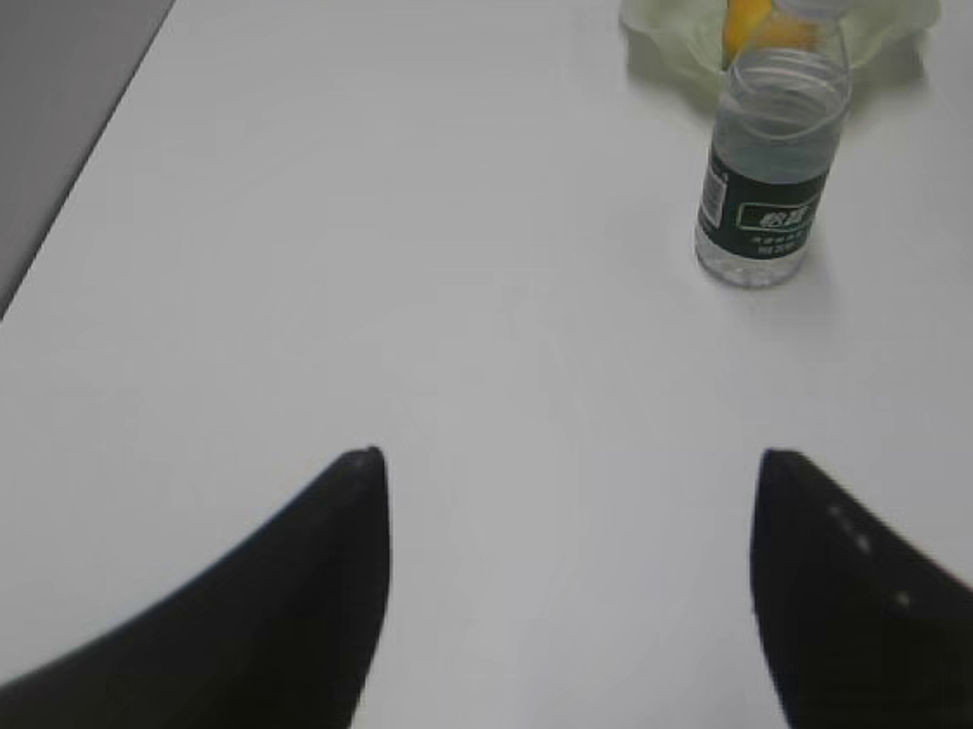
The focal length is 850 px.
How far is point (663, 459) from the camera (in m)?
0.382
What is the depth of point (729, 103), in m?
0.384
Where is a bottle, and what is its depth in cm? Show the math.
Pixel: (788, 80)
Opposite edges: (721, 97), (841, 130)
Size in pixels = √((841 − 721)² + (130 − 97)²) = 124 px
True size ≈ 5.4 cm
Depth = focal length × true size / size in pixels = 850 × 5.4 / 124 = 37.0 cm
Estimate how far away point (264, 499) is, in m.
0.373
